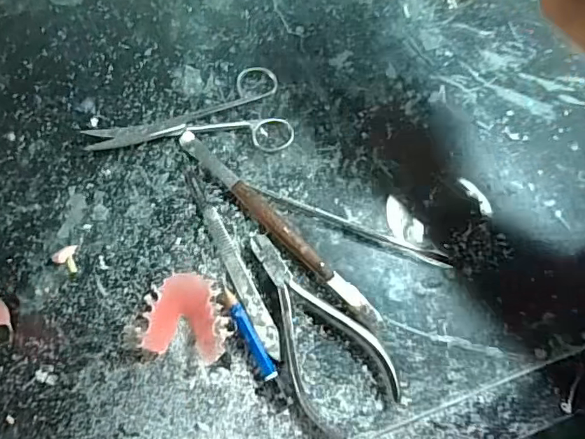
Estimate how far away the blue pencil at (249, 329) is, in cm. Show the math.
Opposite edges: (223, 287), (275, 380)
Physical size across the view: about 6.3 cm
Size in pixels = sqrt((275 - 223)^2 + (380 - 287)^2) = 107 px
Focal length: about 510 px
Distance = focal length * physical size / size in pixels = 510 * 6.3 / 107 = 30.0 cm
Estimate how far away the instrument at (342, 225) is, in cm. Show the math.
Opposite edges: (251, 188), (452, 263)
Physical size across the view: about 13.8 cm
Size in pixels = sqrt((452 - 251)^2 + (263 - 188)^2) = 215 px
Distance = focal length * physical size / size in pixels = 510 * 13.8 / 215 = 32.7 cm
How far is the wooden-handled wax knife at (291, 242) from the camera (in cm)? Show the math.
Opposite edges: (182, 132), (378, 326)
Physical size across the view: about 17.6 cm
Size in pixels = sqrt((378 - 182)^2 + (326 - 132)^2) = 276 px
Distance = focal length * physical size / size in pixels = 510 * 17.6 / 276 = 32.5 cm
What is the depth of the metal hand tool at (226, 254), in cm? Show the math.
Opposite edges: (190, 170), (279, 361)
Physical size across the view: about 13.1 cm
Size in pixels = sqrt((279 - 190)^2 + (361 - 170)^2) = 211 px
Distance = focal length * physical size / size in pixels = 510 * 13.1 / 211 = 31.7 cm
